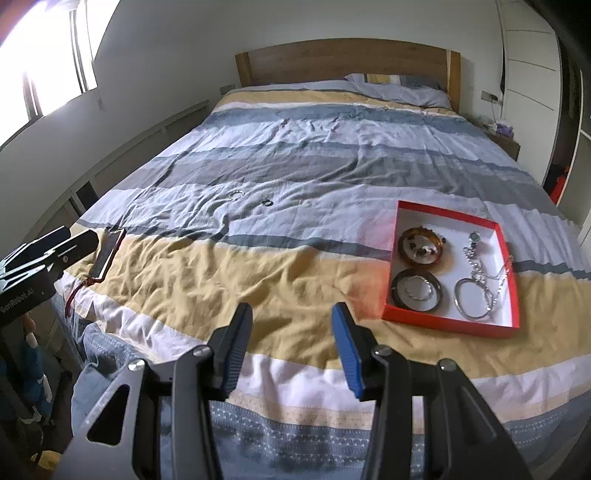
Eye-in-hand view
How far is point 179,99 from where the picture was taken? Roughly is fine. Don't use digits. Answer: one thousand four hundred seventy-four millimetres
I'd like to know the distance between point 210,99 and point 179,99. Roughly is fine. Don't use digits. Answer: four hundred five millimetres
Which is farther away in this picture, point 150,212 or point 308,373? Answer: point 150,212
I'd like the distance from the camera to point 317,62. Roughly is fine. Don't use digits. Answer: one thousand three hundred fourteen millimetres
How much farther from the viewer is point 427,108 than point 179,282? Roughly is fine. Don't use digits. Answer: six hundred eighty-five millimetres
Looking at this photo, what's the depth of point 210,99? Roughly is fine. Don't use digits. Answer: one thousand seven hundred ninety-five millimetres
